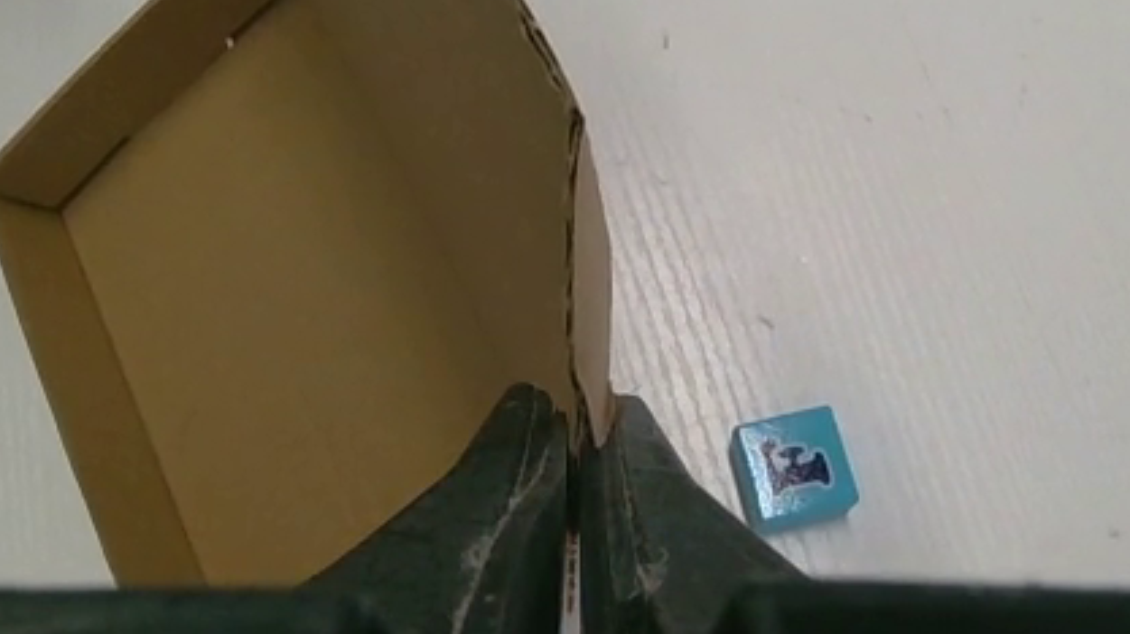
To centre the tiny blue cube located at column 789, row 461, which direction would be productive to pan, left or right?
Right.
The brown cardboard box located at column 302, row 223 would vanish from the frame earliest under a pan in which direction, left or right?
Right.
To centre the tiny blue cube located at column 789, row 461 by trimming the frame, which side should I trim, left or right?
Left.
